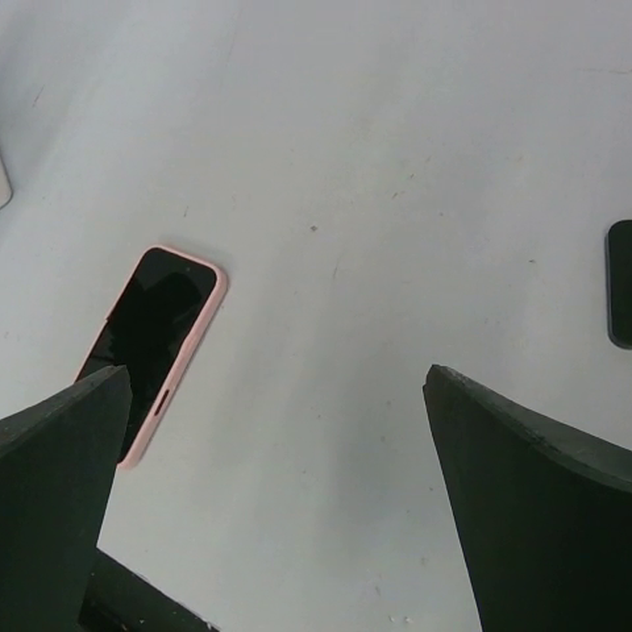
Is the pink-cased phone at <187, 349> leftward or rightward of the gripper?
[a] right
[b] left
b
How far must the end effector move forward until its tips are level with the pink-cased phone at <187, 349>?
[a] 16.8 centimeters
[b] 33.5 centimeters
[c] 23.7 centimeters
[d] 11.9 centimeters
d
